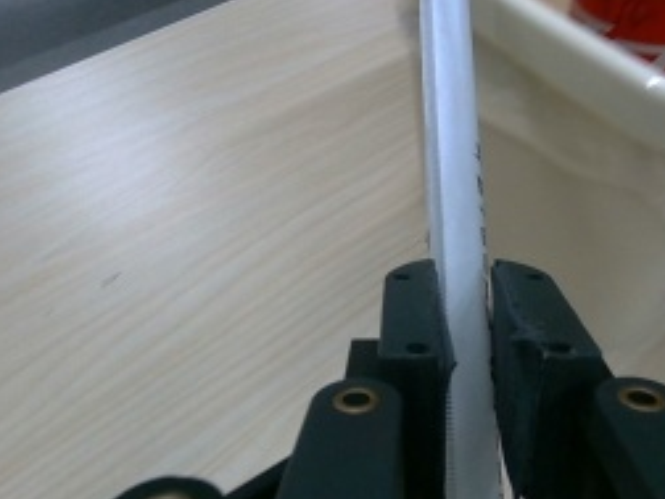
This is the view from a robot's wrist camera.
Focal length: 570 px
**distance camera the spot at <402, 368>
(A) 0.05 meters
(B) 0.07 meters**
(B) 0.07 meters

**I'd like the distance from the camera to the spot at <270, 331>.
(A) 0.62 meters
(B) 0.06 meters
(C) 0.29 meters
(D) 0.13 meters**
(C) 0.29 meters

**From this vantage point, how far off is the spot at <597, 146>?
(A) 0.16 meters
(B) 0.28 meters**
(A) 0.16 meters

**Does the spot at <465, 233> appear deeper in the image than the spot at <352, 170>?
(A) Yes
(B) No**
(B) No

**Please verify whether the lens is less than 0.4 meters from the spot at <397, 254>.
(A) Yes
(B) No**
(A) Yes

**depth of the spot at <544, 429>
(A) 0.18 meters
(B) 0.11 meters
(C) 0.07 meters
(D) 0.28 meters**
(C) 0.07 meters

